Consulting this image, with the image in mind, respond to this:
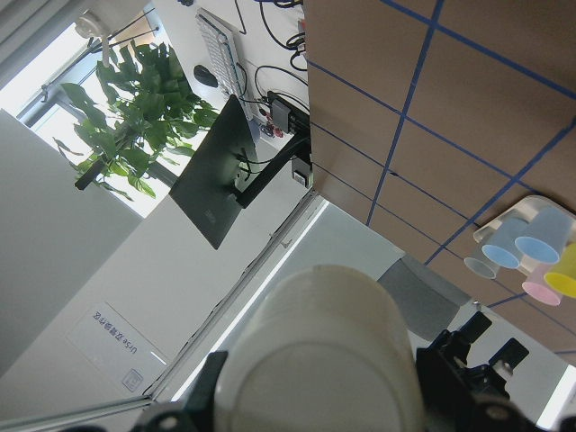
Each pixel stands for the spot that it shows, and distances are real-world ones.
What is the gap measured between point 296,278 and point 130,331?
8.609ft

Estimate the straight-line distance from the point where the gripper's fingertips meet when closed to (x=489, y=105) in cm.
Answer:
63.0

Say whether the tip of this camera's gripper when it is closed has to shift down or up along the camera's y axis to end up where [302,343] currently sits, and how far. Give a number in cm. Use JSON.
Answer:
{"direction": "up", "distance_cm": 2.0}

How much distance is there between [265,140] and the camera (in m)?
1.65

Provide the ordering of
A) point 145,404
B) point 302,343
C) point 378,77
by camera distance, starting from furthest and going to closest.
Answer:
point 145,404 → point 378,77 → point 302,343

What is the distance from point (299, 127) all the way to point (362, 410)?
1.24 meters

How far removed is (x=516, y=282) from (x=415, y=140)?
520mm

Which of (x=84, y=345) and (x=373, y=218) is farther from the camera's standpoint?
(x=84, y=345)

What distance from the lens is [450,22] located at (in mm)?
584

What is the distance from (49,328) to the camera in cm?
256.0

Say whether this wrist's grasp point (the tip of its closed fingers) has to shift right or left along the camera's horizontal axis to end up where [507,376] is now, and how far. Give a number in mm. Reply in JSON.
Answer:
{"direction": "right", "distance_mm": 229}

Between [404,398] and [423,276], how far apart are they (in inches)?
82.14

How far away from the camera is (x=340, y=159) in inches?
46.52

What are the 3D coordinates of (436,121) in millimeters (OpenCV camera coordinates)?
(273, -175, 777)

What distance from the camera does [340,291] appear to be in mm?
149

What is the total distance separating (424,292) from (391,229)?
35.29 inches

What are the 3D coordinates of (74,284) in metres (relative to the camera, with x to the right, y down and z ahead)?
(-1.369, 0.437, 2.655)

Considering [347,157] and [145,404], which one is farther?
[145,404]

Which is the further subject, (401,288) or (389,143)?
(401,288)

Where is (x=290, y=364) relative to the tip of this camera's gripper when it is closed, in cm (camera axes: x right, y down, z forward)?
(-1.2, -1.3, -3.5)

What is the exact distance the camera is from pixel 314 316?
0.13 m

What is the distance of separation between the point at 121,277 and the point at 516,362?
2.54 meters

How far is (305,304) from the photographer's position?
136 mm

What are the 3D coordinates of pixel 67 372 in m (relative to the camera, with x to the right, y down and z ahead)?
(-1.316, 0.922, 2.463)

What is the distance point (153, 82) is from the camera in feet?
8.82

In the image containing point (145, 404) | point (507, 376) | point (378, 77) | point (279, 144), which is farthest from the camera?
point (279, 144)

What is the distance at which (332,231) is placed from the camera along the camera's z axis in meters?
2.67
